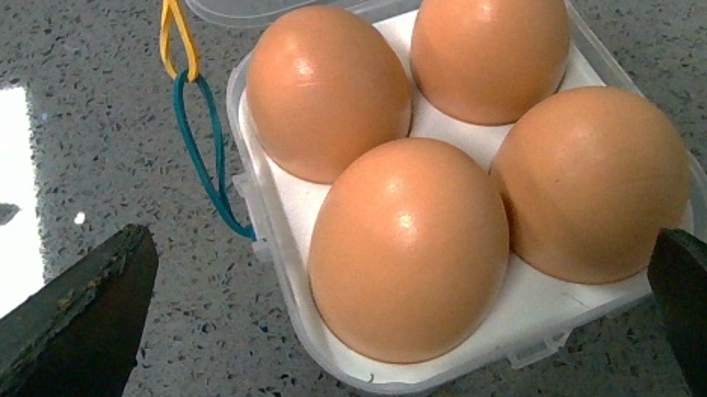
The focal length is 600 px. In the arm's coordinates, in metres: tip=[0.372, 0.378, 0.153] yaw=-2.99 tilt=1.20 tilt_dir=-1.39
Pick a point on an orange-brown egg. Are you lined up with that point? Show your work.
Orange-brown egg: at (490, 35)
Spot straight below the gripper: (390, 276)
Error right in the image ≈ 0.026 m
Error up in the image ≈ 0.059 m
Image right, in the arm's axes = (cos(yaw), sin(yaw)) = (cos(-2.99), sin(-2.99)) = (-0.989, -0.151)
Image up, in the arm's axes = (-sin(yaw), cos(yaw)) = (0.151, -0.989)
Move = error right × image right + error up × image up = 0.026 × (-0.989, -0.151) + 0.059 × (0.151, -0.989) = (-0.017, -0.062) m
Target = tip + move = (0.372, 0.378) + (-0.017, -0.062) = (0.355, 0.316) m
Distance to move = √((-0.017)² + (-0.062)²) = 0.064 m
Lined up (within 0.02 m)? 0.064 ≥ 0.02, so no
